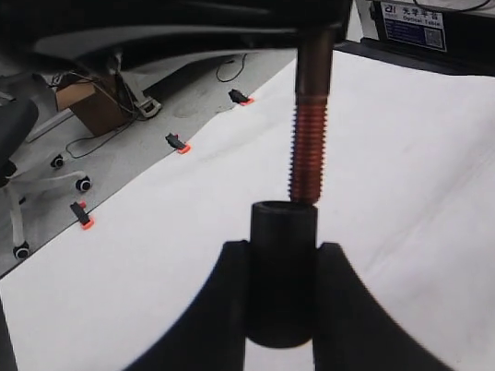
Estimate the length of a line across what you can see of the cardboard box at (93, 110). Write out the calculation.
Real size ≈ 32.2 cm
Edges: (77, 78), (105, 133)
Apparent size = √((105 - 77)² + (133 - 78)²) = 62 px
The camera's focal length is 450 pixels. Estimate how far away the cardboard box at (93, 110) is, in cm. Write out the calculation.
Distance = focal length × real size / apparent size = 450 × 32.2 / 62 = 233.7 cm
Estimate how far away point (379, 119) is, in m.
0.592
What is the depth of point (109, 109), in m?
2.437
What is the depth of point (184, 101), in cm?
249.9
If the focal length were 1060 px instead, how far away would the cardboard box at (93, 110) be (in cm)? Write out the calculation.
Distance = focal length × real size / apparent size = 1060 × 32.2 / 62 = 550.5 cm
